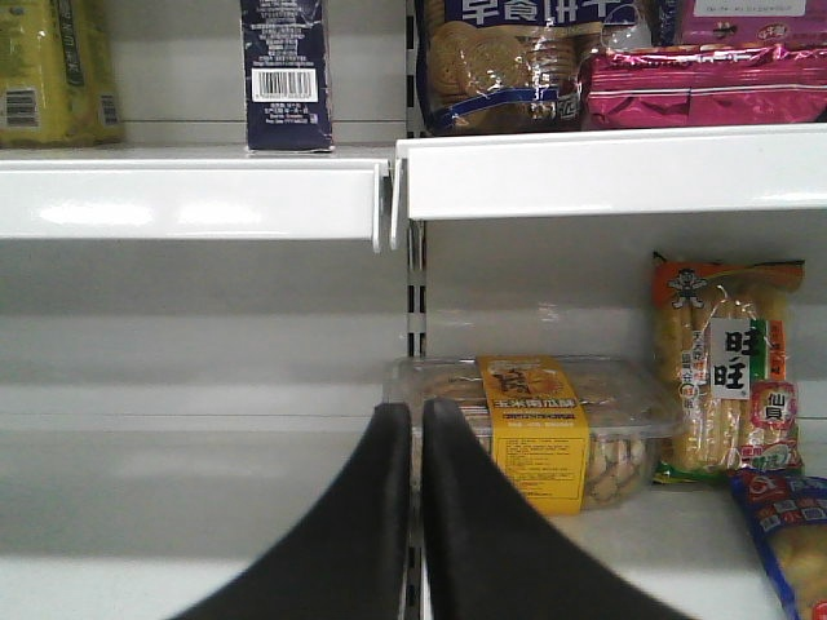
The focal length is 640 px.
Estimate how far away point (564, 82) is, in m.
0.428
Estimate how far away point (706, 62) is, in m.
0.327
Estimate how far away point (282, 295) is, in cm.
64.0
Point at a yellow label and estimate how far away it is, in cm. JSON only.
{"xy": [538, 416], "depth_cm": 49.7}
